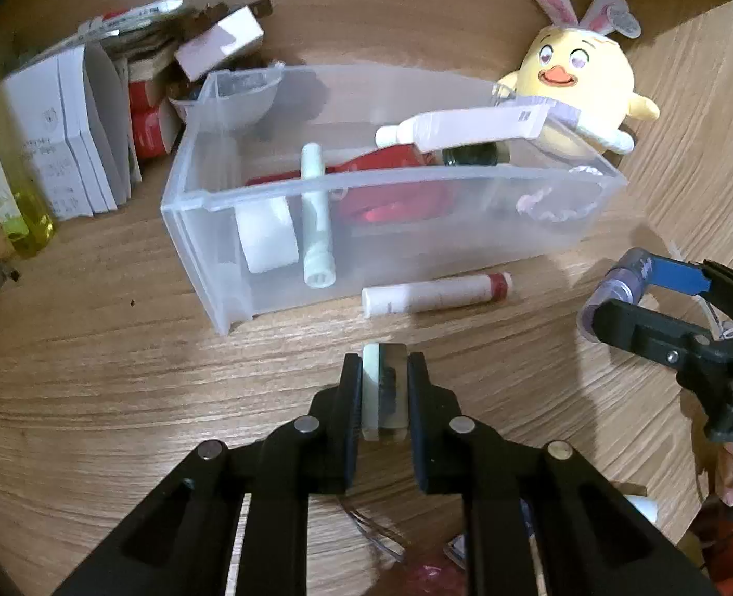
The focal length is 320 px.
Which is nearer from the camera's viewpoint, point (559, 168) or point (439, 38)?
point (559, 168)

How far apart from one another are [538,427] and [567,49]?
0.37m

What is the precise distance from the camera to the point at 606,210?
0.872ft

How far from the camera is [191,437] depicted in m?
0.11

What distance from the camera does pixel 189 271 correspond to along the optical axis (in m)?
0.10

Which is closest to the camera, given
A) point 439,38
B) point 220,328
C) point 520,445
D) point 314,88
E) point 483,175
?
point 520,445

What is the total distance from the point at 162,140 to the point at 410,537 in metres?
0.31

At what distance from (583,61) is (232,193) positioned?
0.37 m

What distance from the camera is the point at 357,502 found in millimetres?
108

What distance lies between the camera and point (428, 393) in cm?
9.4

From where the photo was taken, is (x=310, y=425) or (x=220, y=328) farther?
(x=220, y=328)

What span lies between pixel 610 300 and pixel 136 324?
0.730 ft

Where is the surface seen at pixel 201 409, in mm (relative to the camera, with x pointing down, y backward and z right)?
(50, -121, -73)

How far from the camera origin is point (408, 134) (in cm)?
21.9

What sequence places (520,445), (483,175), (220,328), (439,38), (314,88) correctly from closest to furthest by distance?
(520,445) → (483,175) → (220,328) → (314,88) → (439,38)

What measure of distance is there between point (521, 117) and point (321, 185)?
13.0cm

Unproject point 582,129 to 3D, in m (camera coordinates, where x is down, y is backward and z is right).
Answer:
(-0.167, -0.233, 0.215)

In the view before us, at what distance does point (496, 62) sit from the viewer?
0.31 metres

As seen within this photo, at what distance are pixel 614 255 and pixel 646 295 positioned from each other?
0.05 m

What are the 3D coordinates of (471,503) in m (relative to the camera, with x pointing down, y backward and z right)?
(0.043, -0.054, 0.021)

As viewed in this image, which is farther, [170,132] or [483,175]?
[170,132]

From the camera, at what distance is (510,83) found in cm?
31.7

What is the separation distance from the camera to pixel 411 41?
10.88 inches
